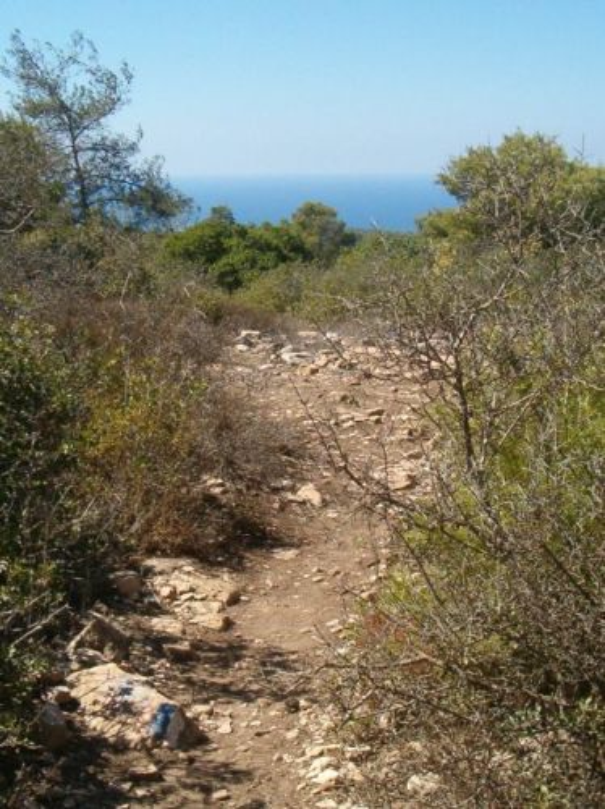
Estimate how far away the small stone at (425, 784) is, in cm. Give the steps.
Edges: (406, 785), (440, 785)
Physical size ≈ 10.0 cm
Size in the image = 440 - 406 = 34 px
Focal length ≈ 1040 px
Distance from the camera = focal length × physical size / size in the image = 1040 × 10.0 / 34 = 305.9 cm
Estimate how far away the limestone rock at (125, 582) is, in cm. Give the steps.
Edges: (112, 584), (143, 584)
Physical size ≈ 15.4 cm
Size in the image = 143 - 112 = 31 px
Distance from the camera = focal length × physical size / size in the image = 1040 × 15.4 / 31 = 516.6 cm
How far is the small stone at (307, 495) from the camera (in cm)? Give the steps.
Edges: (295, 497), (322, 497)
Physical size ≈ 18.5 cm
Size in the image = 322 - 295 = 27 px
Distance from the camera = focal length × physical size / size in the image = 1040 × 18.5 / 27 = 712.6 cm
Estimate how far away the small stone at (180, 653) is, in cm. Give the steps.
Edges: (163, 652), (194, 652)
Physical size ≈ 13.9 cm
Size in the image = 194 - 163 = 31 px
Distance from the camera = focal length × physical size / size in the image = 1040 × 13.9 / 31 = 466.3 cm
